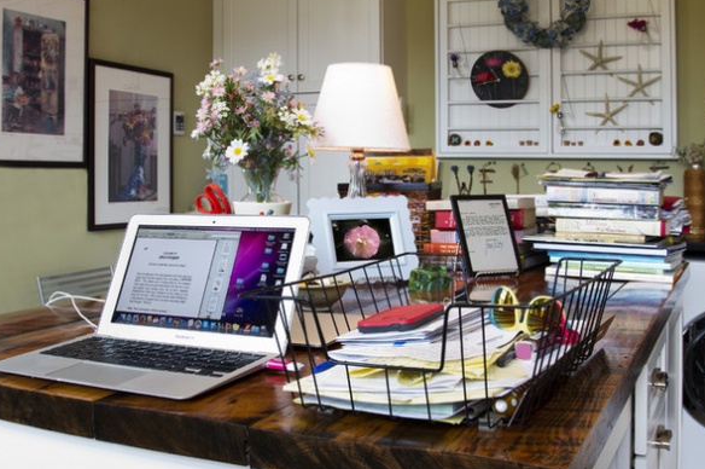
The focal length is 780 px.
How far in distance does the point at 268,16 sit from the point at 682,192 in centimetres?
264

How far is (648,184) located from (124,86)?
2969mm

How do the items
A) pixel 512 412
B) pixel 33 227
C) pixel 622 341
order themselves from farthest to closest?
pixel 33 227 > pixel 622 341 > pixel 512 412

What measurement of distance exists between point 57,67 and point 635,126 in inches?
120

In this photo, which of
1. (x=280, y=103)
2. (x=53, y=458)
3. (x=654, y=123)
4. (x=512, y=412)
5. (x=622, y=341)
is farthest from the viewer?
(x=654, y=123)

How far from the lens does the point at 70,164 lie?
12.6ft

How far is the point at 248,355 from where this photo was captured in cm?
110

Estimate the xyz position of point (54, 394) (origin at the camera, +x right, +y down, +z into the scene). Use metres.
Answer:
(-0.37, 0.20, 0.98)

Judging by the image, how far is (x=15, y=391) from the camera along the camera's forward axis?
102 cm

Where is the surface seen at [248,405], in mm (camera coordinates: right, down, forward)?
(-122, 199, 914)

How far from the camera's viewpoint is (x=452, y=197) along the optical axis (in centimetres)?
199

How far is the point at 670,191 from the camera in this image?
4428 mm

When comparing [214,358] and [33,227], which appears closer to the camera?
[214,358]

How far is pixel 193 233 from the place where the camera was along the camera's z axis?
127 centimetres

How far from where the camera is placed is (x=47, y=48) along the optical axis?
146 inches

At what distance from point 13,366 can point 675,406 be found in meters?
1.65

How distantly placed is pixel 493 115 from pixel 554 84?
1.31 feet

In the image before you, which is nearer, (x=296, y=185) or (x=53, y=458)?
(x=53, y=458)

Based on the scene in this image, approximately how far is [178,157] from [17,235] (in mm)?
1193

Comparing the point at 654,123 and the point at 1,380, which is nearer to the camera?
the point at 1,380

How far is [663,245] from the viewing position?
1.91 m

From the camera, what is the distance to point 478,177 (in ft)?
16.0

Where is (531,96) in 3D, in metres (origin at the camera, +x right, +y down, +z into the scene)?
(1.06, -0.81, 4.61)
